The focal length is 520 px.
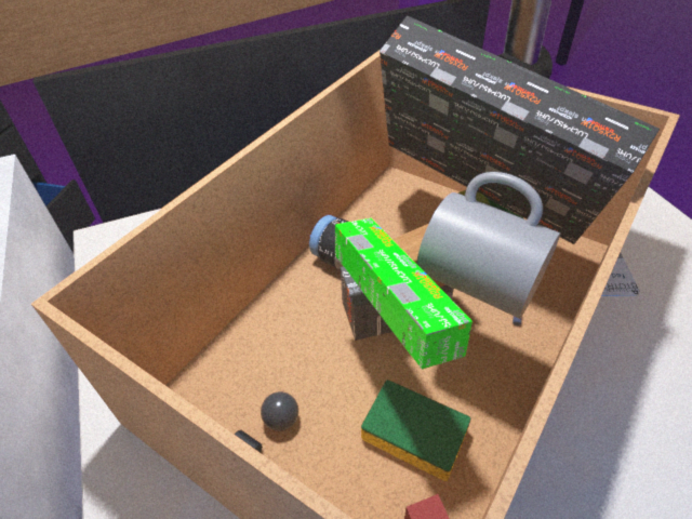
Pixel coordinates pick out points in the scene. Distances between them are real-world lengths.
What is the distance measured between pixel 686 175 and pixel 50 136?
9.477 feet

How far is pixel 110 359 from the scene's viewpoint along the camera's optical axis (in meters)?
0.40

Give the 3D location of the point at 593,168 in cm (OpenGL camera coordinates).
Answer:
(24.8, 9.2, -51.7)

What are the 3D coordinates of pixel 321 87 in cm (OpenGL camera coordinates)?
(-5.3, 37.8, -112.8)

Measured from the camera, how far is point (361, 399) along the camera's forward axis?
607 millimetres

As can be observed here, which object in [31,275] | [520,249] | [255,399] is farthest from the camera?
[31,275]

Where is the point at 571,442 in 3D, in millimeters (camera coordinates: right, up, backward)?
(249, -202, -569)

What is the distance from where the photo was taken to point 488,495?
1.732 ft

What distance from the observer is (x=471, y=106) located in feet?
1.81

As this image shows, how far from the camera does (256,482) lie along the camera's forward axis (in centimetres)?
36.4

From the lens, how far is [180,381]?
2.072 feet

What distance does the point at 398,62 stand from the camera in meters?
0.56

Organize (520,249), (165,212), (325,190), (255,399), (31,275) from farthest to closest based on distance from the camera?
(325,190) > (31,275) > (255,399) > (165,212) > (520,249)

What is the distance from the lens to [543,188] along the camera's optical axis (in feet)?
1.98

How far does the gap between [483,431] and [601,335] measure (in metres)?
0.22

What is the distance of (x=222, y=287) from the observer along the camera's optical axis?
0.65 m

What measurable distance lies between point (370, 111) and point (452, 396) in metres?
0.44

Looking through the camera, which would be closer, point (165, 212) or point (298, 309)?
point (165, 212)

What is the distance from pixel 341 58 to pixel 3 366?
86.2cm

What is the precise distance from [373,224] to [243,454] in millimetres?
293

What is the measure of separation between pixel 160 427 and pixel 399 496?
0.821 feet

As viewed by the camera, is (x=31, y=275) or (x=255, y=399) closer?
(x=255, y=399)
